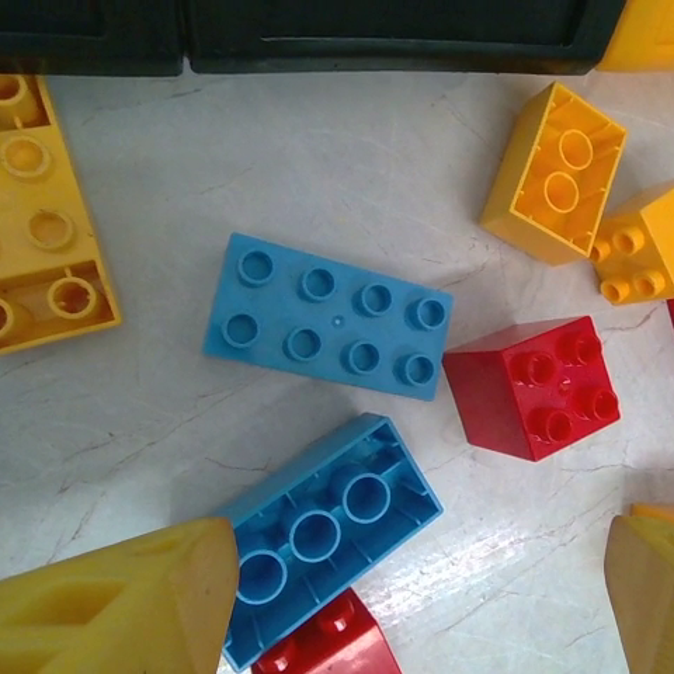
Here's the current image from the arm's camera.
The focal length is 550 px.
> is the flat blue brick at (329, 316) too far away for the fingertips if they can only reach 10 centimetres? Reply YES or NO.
NO.
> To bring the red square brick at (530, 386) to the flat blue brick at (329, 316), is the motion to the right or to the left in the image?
Left.
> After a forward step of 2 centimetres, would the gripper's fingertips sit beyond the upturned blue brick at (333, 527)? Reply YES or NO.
NO.
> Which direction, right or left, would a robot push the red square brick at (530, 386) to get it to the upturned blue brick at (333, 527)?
Left.
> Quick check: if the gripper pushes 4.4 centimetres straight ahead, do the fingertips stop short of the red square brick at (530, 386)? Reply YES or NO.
YES.
